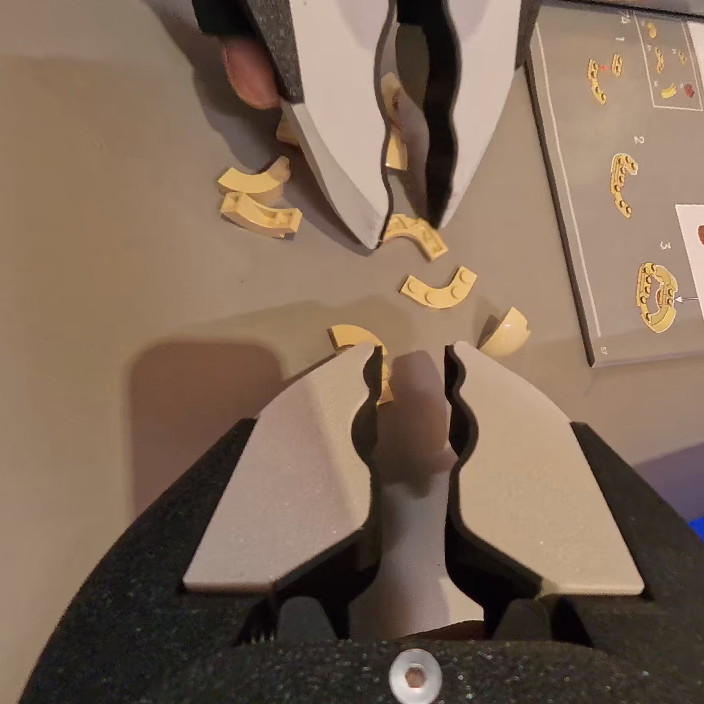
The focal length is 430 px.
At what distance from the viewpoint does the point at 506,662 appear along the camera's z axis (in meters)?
0.05

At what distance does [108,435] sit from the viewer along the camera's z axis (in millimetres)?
148

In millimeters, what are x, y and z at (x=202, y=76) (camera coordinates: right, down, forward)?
(-54, -104, 183)

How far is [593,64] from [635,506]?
0.758 feet

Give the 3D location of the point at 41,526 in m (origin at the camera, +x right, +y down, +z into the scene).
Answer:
(-0.090, 0.052, 0.140)

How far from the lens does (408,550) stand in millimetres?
148

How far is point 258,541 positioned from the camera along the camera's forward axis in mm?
70

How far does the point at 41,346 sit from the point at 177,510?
105 mm

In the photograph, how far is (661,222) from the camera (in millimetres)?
194

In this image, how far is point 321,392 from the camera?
0.342 feet

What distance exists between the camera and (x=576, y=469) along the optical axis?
7.6 centimetres

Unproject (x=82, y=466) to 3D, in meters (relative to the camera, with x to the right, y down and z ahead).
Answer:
(-0.081, 0.036, 0.145)

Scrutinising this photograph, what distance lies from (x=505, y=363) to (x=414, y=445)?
0.168ft

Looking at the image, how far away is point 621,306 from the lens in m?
0.18

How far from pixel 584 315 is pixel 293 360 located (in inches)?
4.84

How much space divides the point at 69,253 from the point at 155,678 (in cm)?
14.5

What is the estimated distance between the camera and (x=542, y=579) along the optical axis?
0.06 metres

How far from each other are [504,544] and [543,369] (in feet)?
0.41
